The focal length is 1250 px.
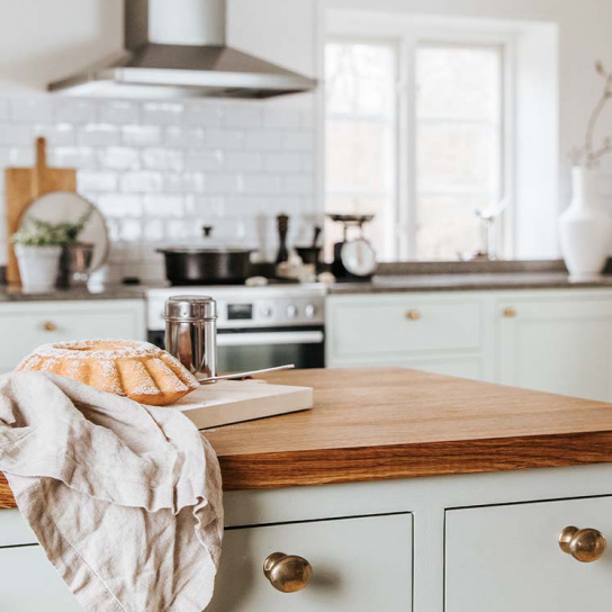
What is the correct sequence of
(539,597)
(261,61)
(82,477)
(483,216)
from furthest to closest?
(483,216) → (261,61) → (539,597) → (82,477)

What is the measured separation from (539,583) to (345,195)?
4411 millimetres

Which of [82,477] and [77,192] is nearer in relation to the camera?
[82,477]

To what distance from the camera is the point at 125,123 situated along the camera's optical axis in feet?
17.0

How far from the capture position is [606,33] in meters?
6.07

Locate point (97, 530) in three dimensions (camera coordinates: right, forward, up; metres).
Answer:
(-0.21, 1.24, -0.22)

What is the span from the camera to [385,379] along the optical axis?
2.11m

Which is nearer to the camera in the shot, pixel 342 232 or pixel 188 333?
pixel 188 333

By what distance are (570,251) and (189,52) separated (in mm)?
2021

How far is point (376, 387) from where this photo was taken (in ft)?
6.57

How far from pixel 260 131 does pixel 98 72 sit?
38.9 inches

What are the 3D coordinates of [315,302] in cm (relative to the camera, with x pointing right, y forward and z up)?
(4, 480, 2)

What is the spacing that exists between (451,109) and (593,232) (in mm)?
960

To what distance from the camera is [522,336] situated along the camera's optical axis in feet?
16.9

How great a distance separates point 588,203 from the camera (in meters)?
5.74

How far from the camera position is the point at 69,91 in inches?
194

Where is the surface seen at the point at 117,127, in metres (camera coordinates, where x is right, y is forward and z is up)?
(-0.78, 5.18, 0.74)

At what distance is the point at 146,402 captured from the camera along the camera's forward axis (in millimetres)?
1517

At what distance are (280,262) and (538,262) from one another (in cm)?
137

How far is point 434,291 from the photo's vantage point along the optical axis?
497cm

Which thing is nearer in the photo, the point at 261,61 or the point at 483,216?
the point at 261,61

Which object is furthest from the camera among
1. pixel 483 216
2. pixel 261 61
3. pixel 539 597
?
pixel 483 216

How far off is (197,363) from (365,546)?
1.44ft
